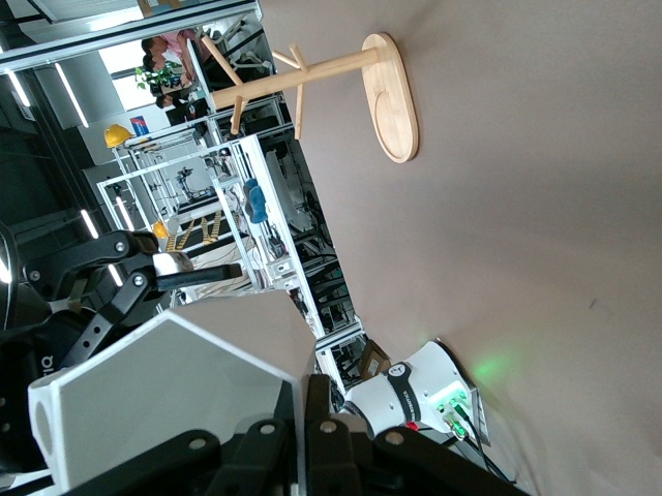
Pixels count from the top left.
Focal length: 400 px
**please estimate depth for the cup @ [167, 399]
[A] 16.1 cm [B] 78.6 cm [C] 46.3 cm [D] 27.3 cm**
[A] 16.1 cm

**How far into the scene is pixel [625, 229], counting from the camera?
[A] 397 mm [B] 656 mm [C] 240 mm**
[A] 397 mm

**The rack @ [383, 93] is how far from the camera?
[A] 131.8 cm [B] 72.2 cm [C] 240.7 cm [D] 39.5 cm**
[B] 72.2 cm

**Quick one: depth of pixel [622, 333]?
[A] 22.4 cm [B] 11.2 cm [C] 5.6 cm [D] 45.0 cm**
[D] 45.0 cm

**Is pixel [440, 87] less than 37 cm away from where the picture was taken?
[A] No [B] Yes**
[A] No

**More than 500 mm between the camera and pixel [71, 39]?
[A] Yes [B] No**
[A] Yes

